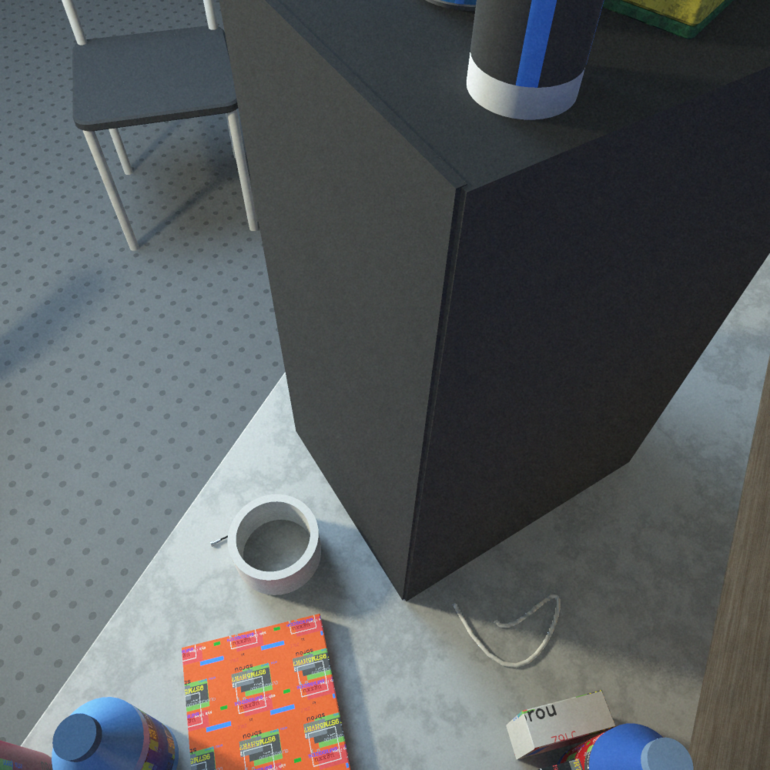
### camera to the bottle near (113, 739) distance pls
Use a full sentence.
The z-distance from the camera to the bottle near (113, 739) is 504 mm.

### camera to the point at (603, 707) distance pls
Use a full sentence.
The z-distance from the camera to the point at (603, 707) is 576 mm.

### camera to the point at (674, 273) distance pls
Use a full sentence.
The z-distance from the camera to the point at (674, 273) is 445 mm.

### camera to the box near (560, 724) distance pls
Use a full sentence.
The z-distance from the camera to the box near (560, 724) is 568 mm.

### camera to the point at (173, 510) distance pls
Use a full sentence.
The z-distance from the camera to the point at (173, 510) is 1645 mm.

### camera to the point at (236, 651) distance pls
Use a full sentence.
The z-distance from the camera to the point at (236, 651) is 657 mm.

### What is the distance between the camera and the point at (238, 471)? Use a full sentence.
From the viewpoint of this photo, the point at (238, 471) is 787 mm away.

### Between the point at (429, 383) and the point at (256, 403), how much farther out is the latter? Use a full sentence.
Along the depth axis, the point at (256, 403) lies beyond the point at (429, 383) by 1445 mm.

